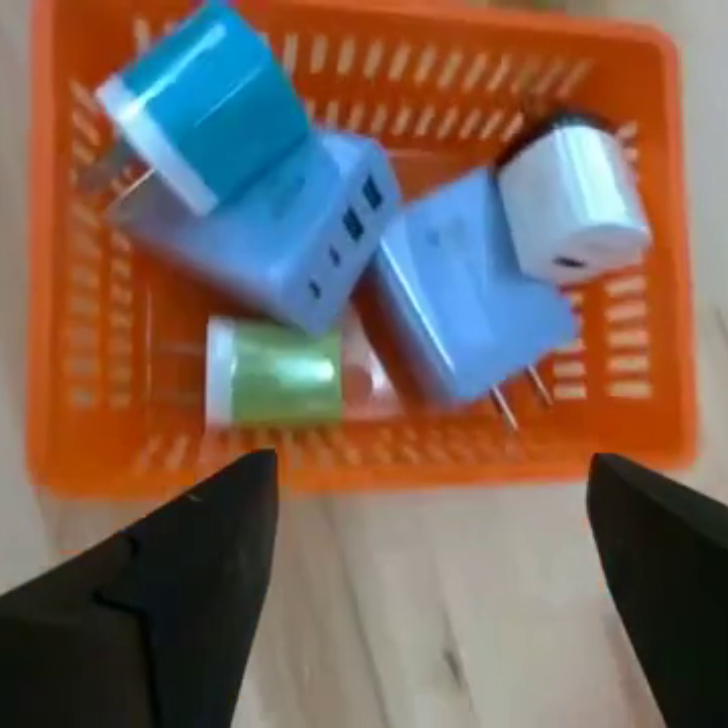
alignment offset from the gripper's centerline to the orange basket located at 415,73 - 1 millimetre to the right, then 68 millimetres up.
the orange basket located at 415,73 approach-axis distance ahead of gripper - 96 millimetres.
